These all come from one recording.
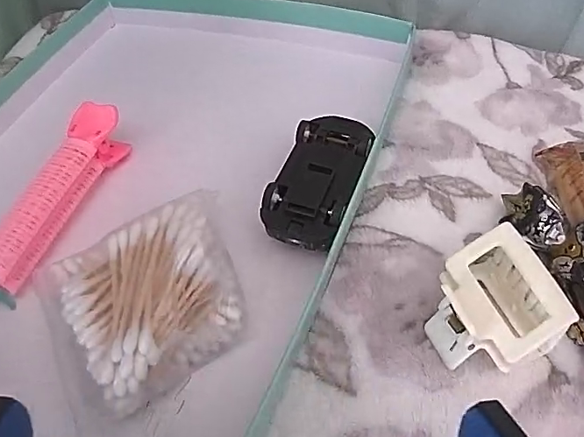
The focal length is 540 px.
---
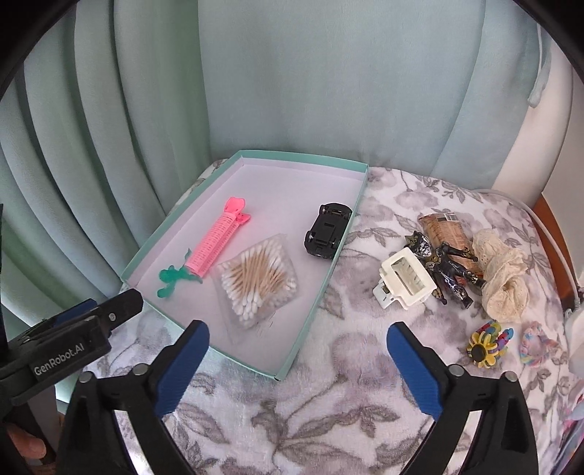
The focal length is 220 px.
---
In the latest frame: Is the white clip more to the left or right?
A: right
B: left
A
